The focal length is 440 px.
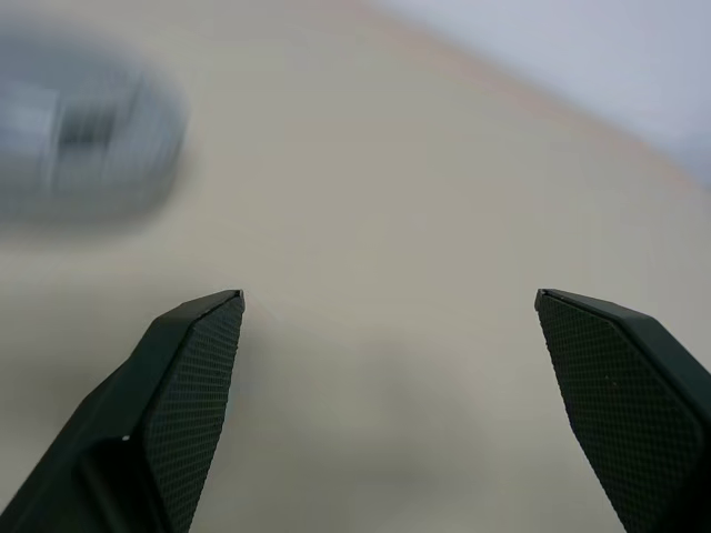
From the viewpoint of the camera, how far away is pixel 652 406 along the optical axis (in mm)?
64

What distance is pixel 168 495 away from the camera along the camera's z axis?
0.205 feet

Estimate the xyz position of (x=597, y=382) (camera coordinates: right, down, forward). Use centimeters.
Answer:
(4.3, 1.9, 7.9)

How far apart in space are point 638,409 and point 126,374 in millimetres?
77

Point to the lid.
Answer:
(83, 139)

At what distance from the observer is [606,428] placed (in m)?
0.075

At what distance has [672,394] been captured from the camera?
61 millimetres

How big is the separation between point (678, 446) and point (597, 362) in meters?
0.020

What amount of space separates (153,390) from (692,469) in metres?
0.074

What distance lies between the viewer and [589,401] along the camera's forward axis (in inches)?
3.19

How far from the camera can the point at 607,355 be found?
76mm

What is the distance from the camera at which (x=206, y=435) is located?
0.078 metres

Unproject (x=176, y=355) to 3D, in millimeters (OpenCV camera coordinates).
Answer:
(-28, 12, 67)

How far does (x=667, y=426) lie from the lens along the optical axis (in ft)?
0.201
